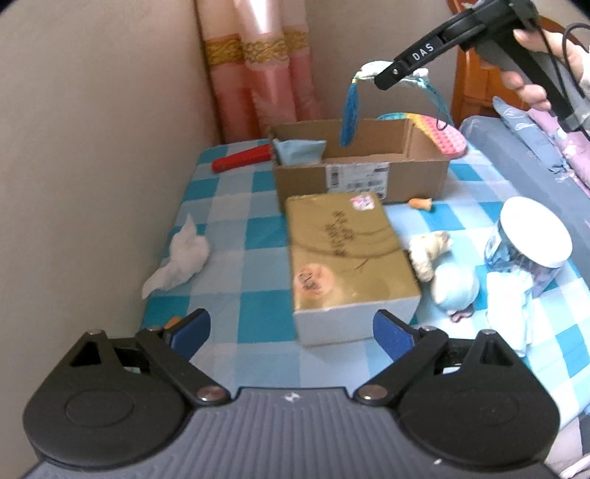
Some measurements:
A gripper closing on the cardboard box at (351, 268) needs an opening of about 0.09 meters.
A string stretched from the cardboard box at (351, 268) to the white tissue at (189, 248) would measure 0.18 meters.
In camera coordinates, the cardboard box at (351, 268) has a depth of 0.20 meters.
